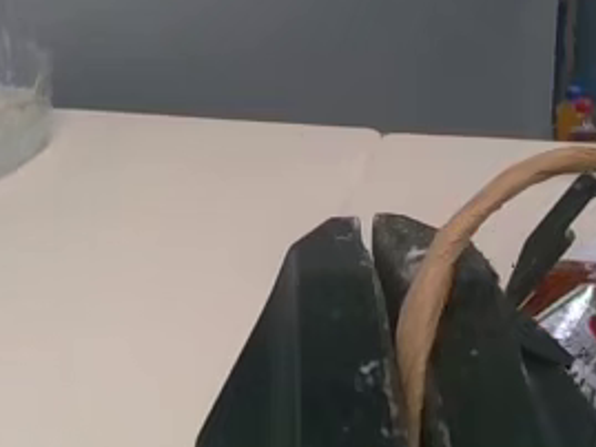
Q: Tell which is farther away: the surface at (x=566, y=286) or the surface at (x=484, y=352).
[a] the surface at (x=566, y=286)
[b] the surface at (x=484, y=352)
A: [a] the surface at (x=566, y=286)
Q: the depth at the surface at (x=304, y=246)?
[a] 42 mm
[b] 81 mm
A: [b] 81 mm
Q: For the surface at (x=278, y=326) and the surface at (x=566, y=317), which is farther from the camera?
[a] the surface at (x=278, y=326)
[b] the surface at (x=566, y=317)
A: [b] the surface at (x=566, y=317)
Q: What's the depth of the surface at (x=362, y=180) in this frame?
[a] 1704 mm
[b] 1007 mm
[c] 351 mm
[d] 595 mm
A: [d] 595 mm
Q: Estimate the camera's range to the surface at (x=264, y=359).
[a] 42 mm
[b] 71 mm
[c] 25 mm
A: [b] 71 mm
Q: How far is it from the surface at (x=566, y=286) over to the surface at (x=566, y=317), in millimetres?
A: 16 mm
